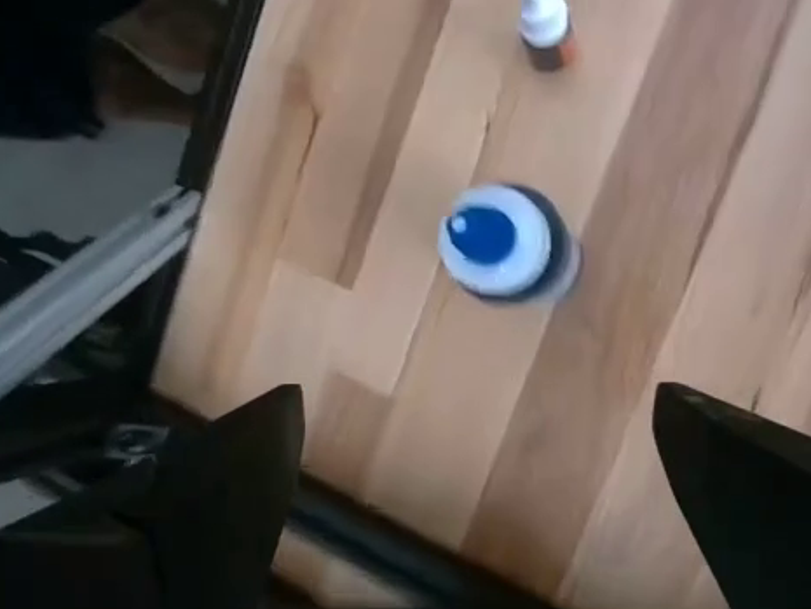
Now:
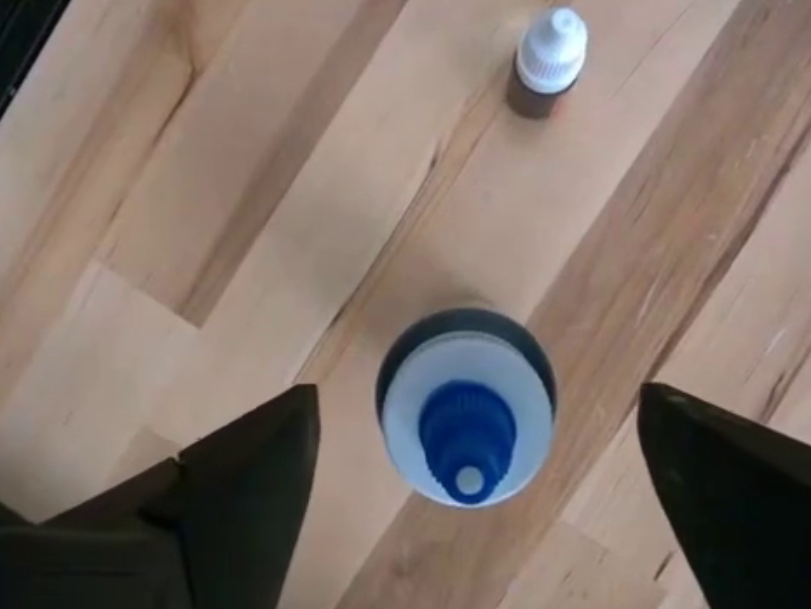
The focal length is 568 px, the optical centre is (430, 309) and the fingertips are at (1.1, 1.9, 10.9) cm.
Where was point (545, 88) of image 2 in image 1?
[545, 42]
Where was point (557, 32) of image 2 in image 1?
out of view
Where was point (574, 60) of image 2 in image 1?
[557, 12]
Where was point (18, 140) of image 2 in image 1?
[220, 196]
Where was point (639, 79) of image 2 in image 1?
[630, 13]
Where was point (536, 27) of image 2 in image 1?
[522, 2]
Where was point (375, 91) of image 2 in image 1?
[436, 90]
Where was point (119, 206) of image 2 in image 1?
[287, 219]
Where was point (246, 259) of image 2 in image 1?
[374, 231]
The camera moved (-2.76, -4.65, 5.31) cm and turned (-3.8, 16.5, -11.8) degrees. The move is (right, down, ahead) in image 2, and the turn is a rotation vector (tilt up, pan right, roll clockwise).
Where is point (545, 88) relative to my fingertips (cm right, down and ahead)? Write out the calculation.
Same point in image 1: (545, 42)
Lens distortion: small
With the camera's turn undone = (545, 42) rotated by (3.8, -16.5, 11.8) degrees = (438, 16)
Disparity in x = 438 - 545 = -107 px
Pixels from centre = 438 - 430 = 8 px
Depth = (focal length × move right - pixels from centre × move ahead) / disparity = (568 × (-2.76) - 8 × 5.31) / (-107) = (-1567.68 - 42.48) / (-107) = -1610.16 / (-107) = 15.0 cm
Right of the camera = (x - centre x) × depth / focal length = (545 - 430) × 15.0 / 568 = 3.0 cm
Down from the camera = (y - centre y) × depth / focal length = (88 - 309) × 15.0 / 568 = -5.8 cm
Offset = (right, down, depth) - fingertips = (3.0, -5.8, 15.0) - (1.1, 1.9, 10.9) = (1.9, -7.7, 4.1) cm
Would the fingertips close on that exact spot? no
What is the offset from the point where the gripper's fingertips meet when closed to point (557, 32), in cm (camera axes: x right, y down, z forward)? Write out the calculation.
Same point in image 1: out of view, so can't triangulate
Depth by eye ≈ 13.9 cm
Right of the camera = (x - centre x) × depth / focal length = (557 - 430) × 13.9 / 568 = 3.1 cm
Down from the camera = (y - centre y) × depth / focal length = (32 - 309) × 13.9 / 568 = -6.8 cm
Offset = (right, down, depth) - fingertips = (3.1, -6.8, 13.9) - (1.1, 1.9, 10.9) = (2.0, -8.7, 3.0) cm
Would the fingertips close on that exact spot? no
